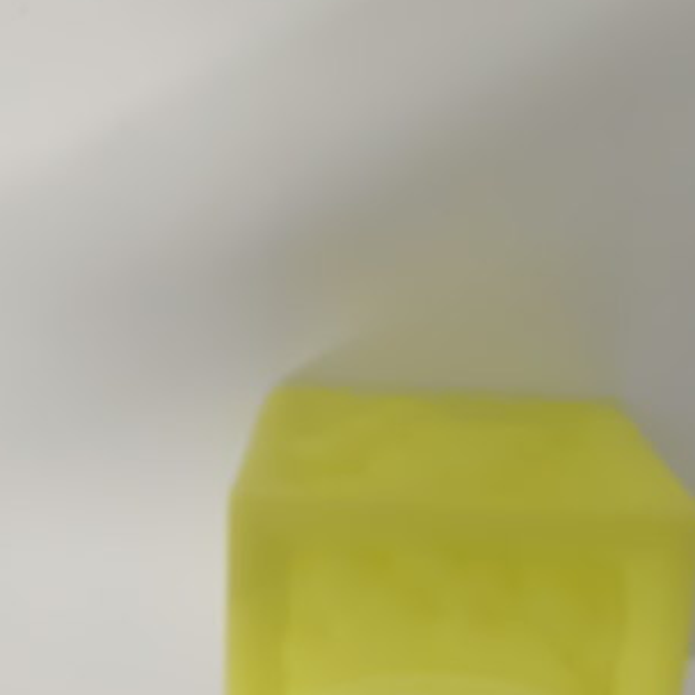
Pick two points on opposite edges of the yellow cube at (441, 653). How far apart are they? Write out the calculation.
Real size ≈ 5.5 cm
Edges: (230, 644), (684, 665)
Size in pixels = √((684 - 230)² + (665 - 644)²) = 454 px
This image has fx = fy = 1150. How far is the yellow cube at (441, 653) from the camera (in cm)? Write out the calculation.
Depth = focal length · real size / size in pixels = 1150 · 5.5 / 454 = 13.9 cm
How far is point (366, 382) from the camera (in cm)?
18.2
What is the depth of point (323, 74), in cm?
16.9
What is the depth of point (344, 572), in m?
0.14
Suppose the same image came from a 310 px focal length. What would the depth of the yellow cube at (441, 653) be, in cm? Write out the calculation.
Depth = focal length · real size / size in pixels = 310 · 5.5 / 454 = 3.8 cm
